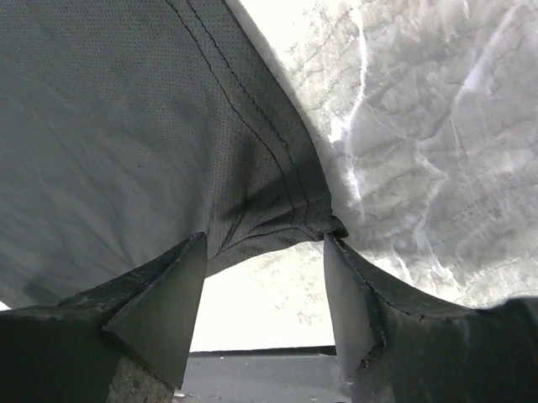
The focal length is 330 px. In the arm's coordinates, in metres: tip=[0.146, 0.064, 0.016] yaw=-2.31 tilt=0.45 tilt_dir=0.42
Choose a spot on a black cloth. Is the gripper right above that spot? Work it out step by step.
Black cloth: at (152, 132)
Going straight down, the gripper lands at: (271, 229)
Error right in the image: about -0.061 m
Error up in the image: about 0.036 m
Image right, in the arm's axes = (cos(yaw), sin(yaw)) = (cos(-2.31), sin(-2.31)) = (-0.674, -0.739)
Image up, in the arm's axes = (-sin(yaw), cos(yaw)) = (0.739, -0.674)
Move = error right * image right + error up * image up = -0.061 * (-0.674, -0.739) + 0.036 * (0.739, -0.674) = (0.068, 0.021) m
Target = tip + move = (0.146, 0.064) + (0.068, 0.021) = (0.214, 0.085) m
Distance to move = sqrt(0.068^2 + 0.021^2) = 0.071 m
Lined up (within 0.02 m)? 0.071 >= 0.02, so no
